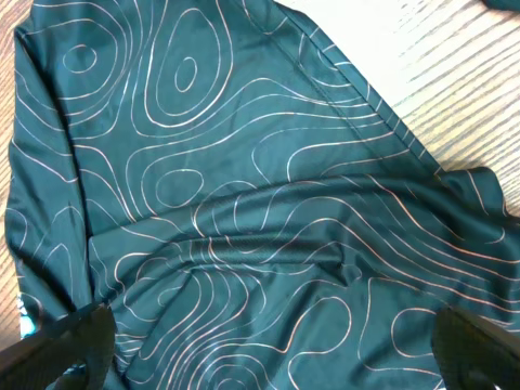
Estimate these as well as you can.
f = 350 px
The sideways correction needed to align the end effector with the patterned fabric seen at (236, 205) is 0.03 meters left.
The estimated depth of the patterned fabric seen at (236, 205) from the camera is 0.27 meters.
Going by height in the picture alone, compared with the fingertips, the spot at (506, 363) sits lower.
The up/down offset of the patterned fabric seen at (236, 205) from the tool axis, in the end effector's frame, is 0.05 meters down.
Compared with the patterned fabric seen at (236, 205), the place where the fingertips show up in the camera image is lower.
